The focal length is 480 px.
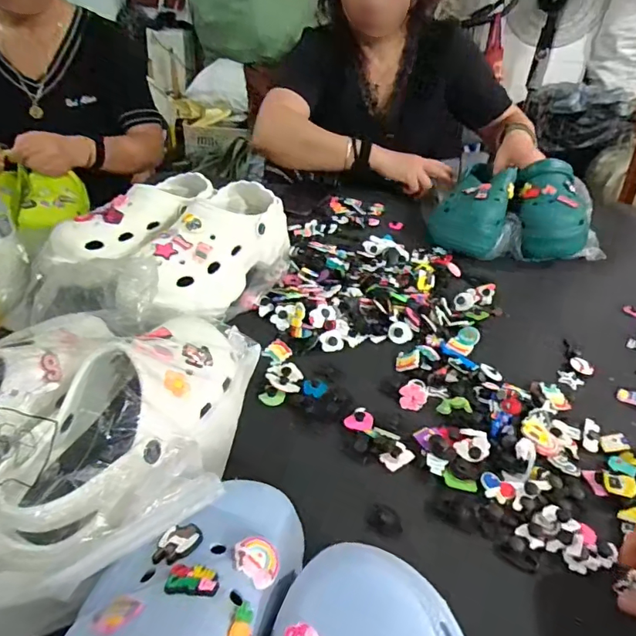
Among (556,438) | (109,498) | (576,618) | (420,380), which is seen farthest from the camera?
(420,380)

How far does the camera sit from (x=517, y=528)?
394 millimetres

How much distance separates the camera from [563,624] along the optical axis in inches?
13.76

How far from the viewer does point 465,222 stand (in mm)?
770

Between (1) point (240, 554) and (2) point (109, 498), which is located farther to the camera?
(2) point (109, 498)

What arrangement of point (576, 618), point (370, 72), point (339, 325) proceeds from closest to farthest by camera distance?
1. point (576, 618)
2. point (339, 325)
3. point (370, 72)

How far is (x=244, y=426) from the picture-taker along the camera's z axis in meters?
0.452

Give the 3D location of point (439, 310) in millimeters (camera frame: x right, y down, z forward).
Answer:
(156, -10, 615)

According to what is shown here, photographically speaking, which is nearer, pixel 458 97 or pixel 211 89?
pixel 458 97

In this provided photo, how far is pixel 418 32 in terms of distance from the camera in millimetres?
955

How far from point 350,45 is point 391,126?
7.36 inches

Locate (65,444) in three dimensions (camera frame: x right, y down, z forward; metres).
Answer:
(-0.189, 0.095, 0.361)

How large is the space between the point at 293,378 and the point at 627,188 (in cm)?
142.5

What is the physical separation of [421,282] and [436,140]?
0.599 m

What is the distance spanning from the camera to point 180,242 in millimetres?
567

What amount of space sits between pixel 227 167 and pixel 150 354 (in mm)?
2129

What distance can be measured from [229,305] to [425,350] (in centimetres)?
24.5

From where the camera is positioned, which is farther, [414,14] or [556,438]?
[414,14]

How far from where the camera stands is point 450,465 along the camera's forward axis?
43.8cm

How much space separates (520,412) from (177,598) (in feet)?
1.184

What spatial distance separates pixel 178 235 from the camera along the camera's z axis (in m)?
0.573

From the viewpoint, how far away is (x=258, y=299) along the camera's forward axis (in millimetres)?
612

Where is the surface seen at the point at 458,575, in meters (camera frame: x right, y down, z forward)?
(0.105, 0.191, 0.360)
